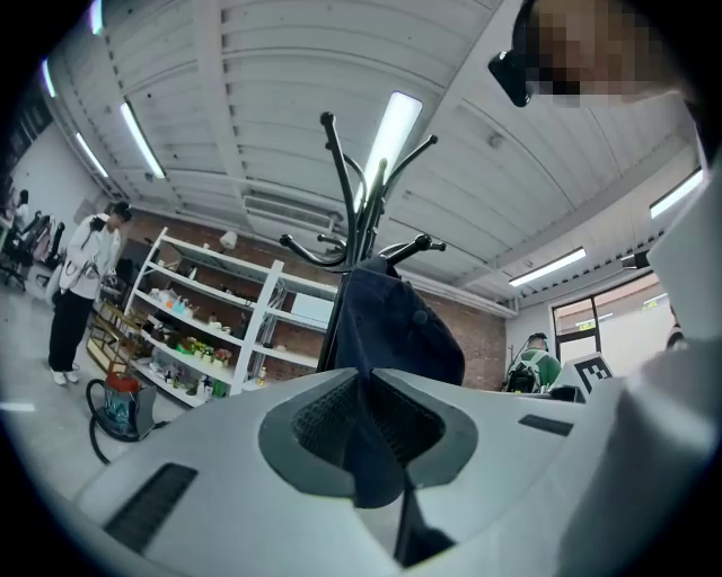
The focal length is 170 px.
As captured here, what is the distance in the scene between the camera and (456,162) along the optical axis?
1.253 meters

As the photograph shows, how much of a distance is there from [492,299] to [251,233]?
5227mm

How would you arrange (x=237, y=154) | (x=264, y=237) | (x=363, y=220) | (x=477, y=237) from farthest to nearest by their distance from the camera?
(x=264, y=237) > (x=477, y=237) > (x=237, y=154) > (x=363, y=220)

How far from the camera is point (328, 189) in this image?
6.170 feet

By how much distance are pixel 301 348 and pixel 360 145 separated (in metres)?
2.471

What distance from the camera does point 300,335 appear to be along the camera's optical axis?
2241 mm

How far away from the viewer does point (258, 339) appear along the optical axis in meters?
2.003

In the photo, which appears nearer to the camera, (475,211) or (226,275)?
(475,211)

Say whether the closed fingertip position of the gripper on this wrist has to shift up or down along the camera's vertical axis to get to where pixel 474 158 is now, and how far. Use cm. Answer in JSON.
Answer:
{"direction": "up", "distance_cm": 120.2}

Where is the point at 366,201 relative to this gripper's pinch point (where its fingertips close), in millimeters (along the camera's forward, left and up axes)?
(251, 4, 246)

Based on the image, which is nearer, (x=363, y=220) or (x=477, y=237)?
(x=363, y=220)

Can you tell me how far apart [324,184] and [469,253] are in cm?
227.2

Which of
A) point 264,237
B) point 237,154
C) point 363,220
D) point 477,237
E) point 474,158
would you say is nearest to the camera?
point 363,220

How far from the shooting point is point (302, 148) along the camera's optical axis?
1.401 metres

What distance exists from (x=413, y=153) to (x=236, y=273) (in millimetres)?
2740

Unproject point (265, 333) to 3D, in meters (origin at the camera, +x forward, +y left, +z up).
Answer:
(2.066, 1.317, -0.625)

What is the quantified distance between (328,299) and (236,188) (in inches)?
75.84

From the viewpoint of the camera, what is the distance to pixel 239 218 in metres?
2.472

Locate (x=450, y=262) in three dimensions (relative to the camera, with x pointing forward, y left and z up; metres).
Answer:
(2.704, -1.465, 0.416)

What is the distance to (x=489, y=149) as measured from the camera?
1030 millimetres

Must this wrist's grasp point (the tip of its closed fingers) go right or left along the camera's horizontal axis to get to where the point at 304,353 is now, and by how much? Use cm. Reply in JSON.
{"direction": "left", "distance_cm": 83.0}

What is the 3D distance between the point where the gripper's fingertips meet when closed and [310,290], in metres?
2.068

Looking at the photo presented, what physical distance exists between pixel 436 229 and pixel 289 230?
2.014 meters

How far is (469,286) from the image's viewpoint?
3.300 meters

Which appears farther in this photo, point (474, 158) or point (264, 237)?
point (264, 237)

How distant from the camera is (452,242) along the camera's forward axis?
2.272 metres

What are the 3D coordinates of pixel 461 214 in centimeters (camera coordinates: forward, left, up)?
(178.5, -116.1, 85.6)
